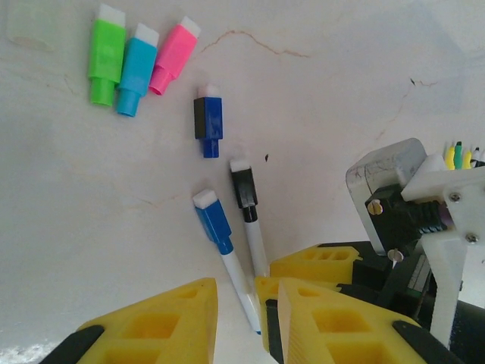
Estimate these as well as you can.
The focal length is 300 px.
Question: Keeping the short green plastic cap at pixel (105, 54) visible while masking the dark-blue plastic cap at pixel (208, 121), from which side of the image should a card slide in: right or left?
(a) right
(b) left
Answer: a

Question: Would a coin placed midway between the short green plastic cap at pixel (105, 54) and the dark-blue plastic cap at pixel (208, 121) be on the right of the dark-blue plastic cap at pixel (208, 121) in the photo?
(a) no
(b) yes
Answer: a

